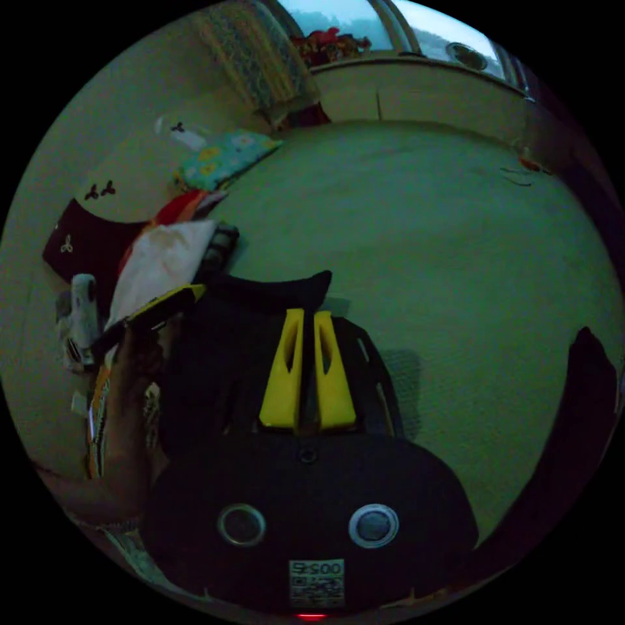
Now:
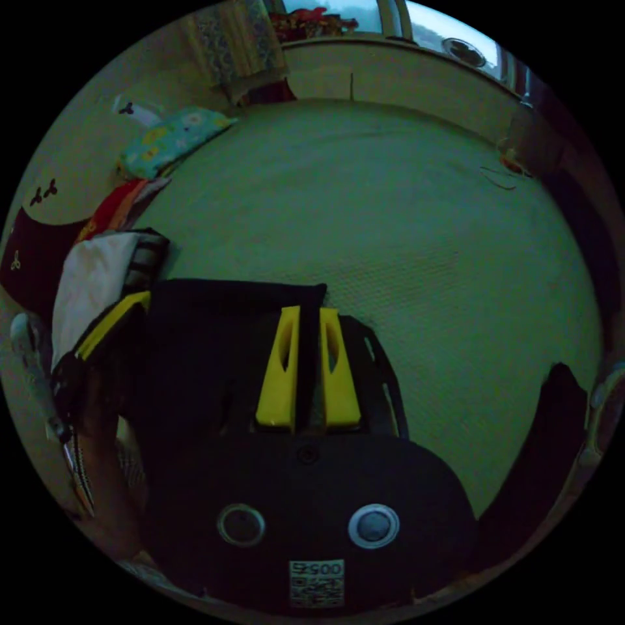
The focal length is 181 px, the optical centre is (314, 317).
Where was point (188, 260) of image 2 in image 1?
[260, 249]
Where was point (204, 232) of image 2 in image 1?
[273, 229]
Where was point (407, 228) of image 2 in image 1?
[439, 220]
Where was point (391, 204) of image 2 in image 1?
[424, 204]
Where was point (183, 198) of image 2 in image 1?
[246, 205]
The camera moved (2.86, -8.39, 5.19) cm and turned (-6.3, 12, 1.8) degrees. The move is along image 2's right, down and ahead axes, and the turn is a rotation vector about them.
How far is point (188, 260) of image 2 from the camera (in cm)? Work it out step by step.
In image 1: (260, 249)
Lens distortion: too large to triangulate
Depth by eye ≈ 27.7 cm
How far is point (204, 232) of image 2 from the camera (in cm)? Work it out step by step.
In image 1: (273, 229)
Lens distortion: too large to triangulate
Depth by eye ≈ 29.3 cm
